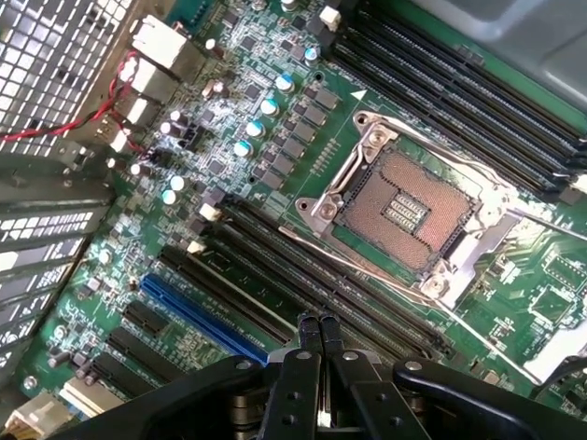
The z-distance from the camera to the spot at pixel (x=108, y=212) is 0.22 m.
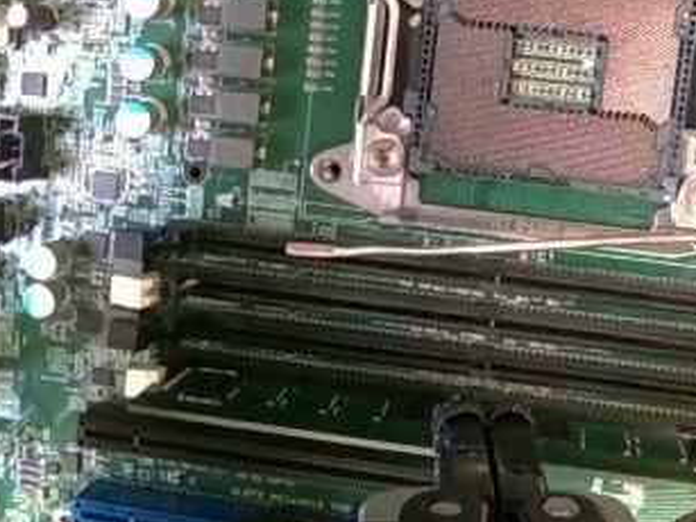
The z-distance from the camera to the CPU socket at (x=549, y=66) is 0.19 m.
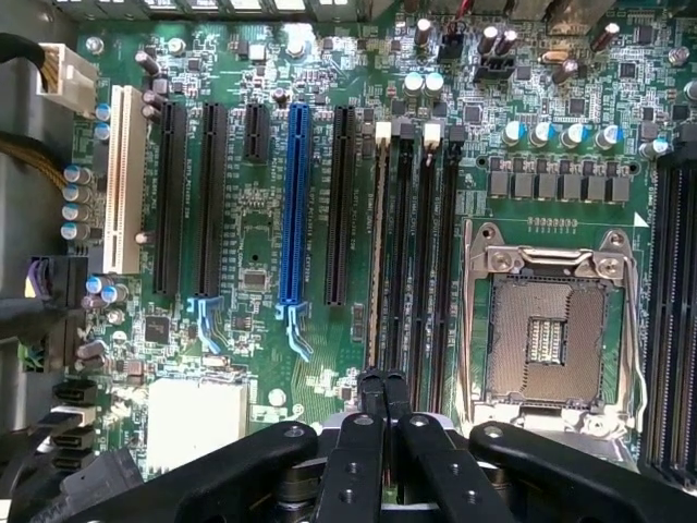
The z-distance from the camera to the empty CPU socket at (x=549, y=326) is 0.19 m.
